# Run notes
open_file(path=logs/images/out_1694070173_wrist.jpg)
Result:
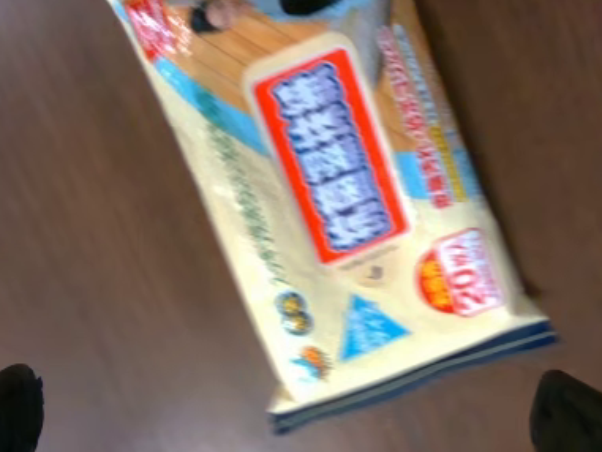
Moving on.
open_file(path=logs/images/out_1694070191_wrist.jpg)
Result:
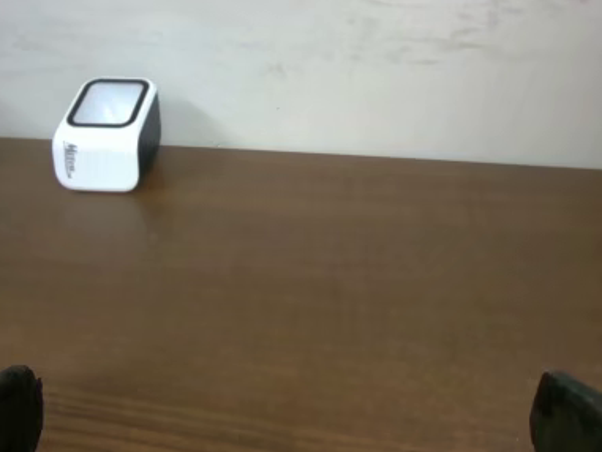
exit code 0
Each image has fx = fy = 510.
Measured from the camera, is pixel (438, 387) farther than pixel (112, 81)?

no

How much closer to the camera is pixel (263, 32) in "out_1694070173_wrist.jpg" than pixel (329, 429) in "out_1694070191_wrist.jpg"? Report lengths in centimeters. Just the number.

7.9

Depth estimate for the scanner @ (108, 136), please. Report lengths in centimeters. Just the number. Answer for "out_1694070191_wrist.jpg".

51.0

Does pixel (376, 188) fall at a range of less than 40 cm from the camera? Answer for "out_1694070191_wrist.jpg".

no

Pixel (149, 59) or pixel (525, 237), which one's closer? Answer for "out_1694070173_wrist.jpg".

pixel (149, 59)

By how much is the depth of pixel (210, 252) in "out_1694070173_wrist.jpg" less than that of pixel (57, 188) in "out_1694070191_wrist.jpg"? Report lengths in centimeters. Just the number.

27.6

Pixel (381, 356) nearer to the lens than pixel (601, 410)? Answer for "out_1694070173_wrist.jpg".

no

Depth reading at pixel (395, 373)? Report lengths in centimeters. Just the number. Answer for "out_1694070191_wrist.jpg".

32.9

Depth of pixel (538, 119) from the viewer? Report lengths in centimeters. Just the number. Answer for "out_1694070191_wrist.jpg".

59.0

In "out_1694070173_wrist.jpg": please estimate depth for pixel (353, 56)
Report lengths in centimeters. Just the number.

21.3

